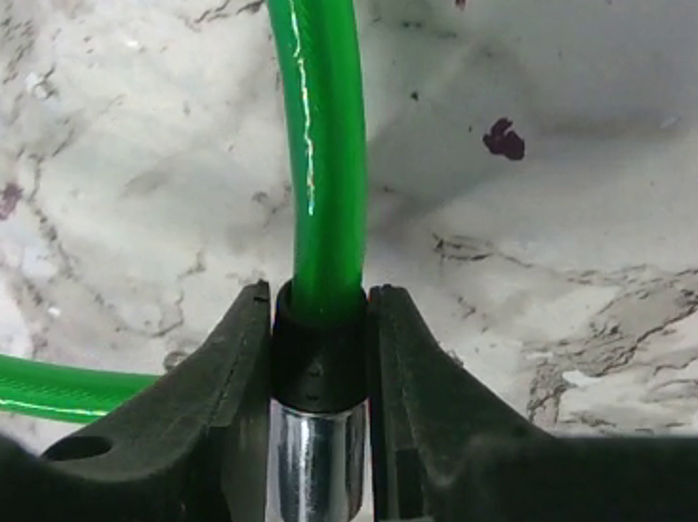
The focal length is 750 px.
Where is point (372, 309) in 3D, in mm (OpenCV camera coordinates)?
(4, 9, 136)

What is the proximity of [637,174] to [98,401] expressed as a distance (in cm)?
11.9

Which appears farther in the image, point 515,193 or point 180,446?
point 515,193

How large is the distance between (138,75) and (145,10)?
0.017 metres

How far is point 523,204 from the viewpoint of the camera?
0.150 metres

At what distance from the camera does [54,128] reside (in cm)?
17.8

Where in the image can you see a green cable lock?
[323,86]

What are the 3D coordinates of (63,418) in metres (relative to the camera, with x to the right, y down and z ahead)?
(-0.061, 0.034, 0.165)

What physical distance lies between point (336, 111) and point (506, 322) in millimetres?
85

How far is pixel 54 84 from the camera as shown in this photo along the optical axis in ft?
0.546

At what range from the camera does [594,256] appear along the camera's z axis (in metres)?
0.155

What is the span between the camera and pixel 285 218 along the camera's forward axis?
0.578 ft

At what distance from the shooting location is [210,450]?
3.28 inches

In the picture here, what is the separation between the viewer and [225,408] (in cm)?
9.2

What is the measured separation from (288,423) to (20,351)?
177 mm

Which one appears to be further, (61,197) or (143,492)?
(61,197)

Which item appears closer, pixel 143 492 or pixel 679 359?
pixel 143 492

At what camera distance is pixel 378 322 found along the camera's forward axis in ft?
0.416
